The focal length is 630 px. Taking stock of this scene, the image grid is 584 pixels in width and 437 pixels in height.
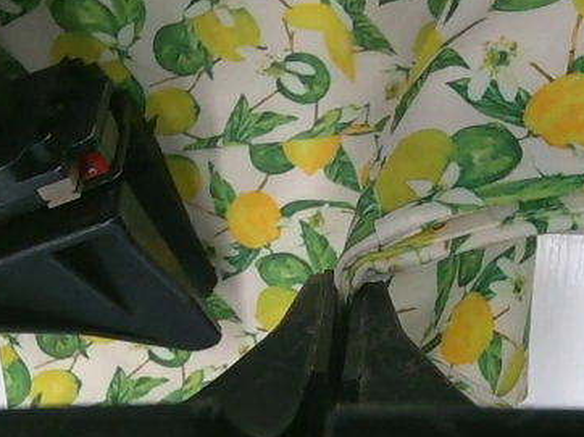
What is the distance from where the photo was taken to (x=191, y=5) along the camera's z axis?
220 mm

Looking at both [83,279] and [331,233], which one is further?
[331,233]

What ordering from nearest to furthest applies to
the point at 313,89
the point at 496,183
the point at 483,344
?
the point at 496,183
the point at 483,344
the point at 313,89

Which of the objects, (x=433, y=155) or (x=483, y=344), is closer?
(x=433, y=155)

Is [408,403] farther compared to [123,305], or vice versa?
[123,305]

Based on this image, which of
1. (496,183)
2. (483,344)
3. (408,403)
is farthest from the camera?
(483,344)

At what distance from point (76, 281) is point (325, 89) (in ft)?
0.332

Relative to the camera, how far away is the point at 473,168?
0.139m

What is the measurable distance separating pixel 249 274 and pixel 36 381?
0.102 meters

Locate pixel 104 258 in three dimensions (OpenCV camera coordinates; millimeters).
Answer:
(-55, 12, 197)

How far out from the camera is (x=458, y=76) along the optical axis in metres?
0.154

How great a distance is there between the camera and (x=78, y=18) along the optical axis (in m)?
0.224

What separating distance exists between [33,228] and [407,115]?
0.110 m

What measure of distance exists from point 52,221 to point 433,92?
0.369 feet

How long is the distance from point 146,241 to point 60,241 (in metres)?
0.025

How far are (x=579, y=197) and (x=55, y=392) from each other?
226mm

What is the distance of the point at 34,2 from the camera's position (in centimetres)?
22.5

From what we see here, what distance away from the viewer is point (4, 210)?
18.9 cm

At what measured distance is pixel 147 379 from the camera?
268mm

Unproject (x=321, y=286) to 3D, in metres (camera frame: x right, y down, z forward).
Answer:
(0.007, 0.014, 0.133)

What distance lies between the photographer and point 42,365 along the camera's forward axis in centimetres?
27.0

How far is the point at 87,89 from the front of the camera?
20.3 cm

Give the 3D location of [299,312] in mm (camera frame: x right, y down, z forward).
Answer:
(2, 17, 117)
